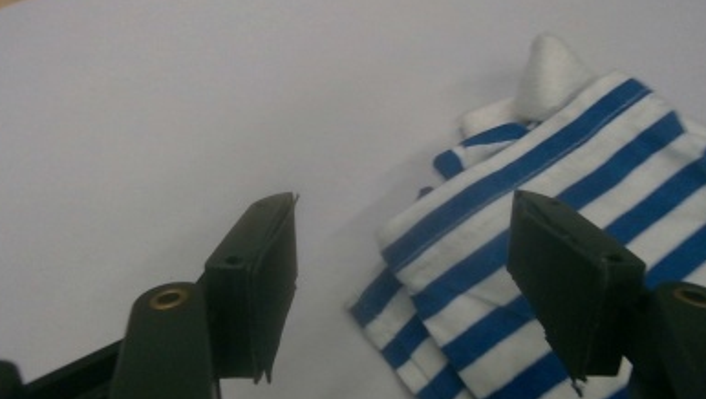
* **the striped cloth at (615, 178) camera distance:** 14.6 centimeters
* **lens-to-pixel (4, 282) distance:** 15.1 centimeters
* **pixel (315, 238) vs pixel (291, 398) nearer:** Pixel (291, 398)
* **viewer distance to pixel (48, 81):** 20.4 centimeters
